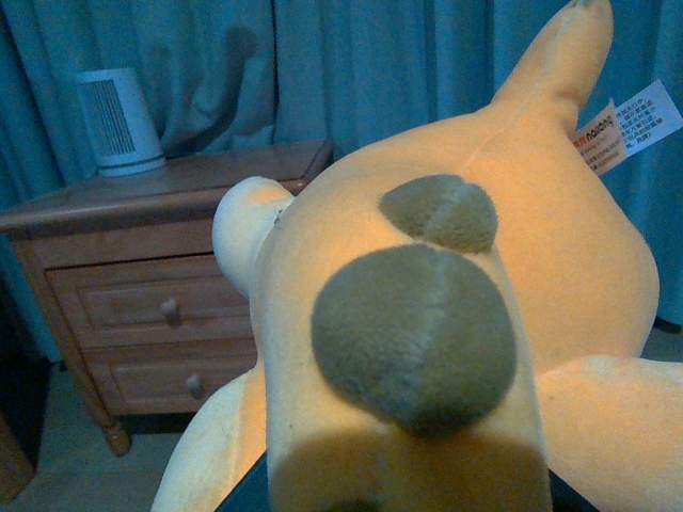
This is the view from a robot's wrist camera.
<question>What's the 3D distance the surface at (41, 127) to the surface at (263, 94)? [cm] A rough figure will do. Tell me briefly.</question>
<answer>Straight line: 48 centimetres.</answer>
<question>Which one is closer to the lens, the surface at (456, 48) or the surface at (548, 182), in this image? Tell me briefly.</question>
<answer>The nearer one is the surface at (548, 182).</answer>
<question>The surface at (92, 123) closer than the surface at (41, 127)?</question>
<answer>yes</answer>
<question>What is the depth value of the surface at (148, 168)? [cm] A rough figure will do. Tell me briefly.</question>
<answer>It's 80 centimetres away.</answer>
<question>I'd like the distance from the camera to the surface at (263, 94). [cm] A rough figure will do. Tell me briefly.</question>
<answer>Roughly 84 centimetres.</answer>
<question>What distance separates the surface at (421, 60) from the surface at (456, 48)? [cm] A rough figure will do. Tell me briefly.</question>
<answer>roughly 7 centimetres</answer>
